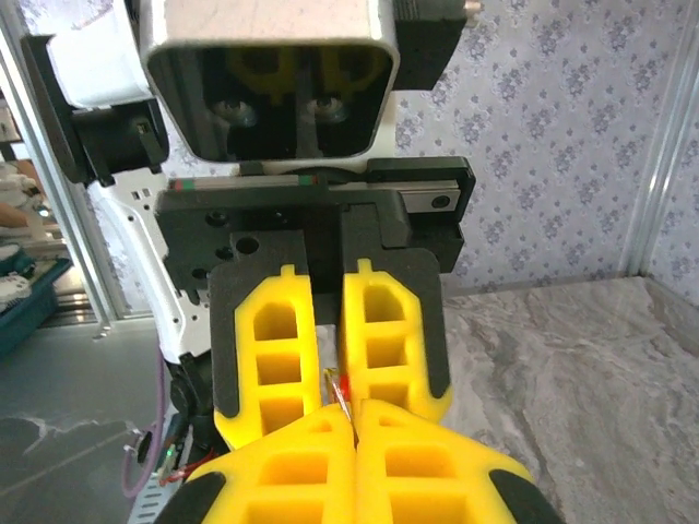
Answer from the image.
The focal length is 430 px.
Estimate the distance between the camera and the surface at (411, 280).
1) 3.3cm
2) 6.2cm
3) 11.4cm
3) 11.4cm
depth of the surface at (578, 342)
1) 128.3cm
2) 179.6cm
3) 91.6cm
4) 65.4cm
4) 65.4cm
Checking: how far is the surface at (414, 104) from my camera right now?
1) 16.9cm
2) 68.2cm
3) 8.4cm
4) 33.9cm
2) 68.2cm
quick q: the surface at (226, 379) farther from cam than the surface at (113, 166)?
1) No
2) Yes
1) No
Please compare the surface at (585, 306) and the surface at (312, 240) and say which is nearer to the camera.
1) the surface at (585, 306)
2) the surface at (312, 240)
2) the surface at (312, 240)
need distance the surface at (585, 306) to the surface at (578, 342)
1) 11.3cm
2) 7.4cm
1) 11.3cm
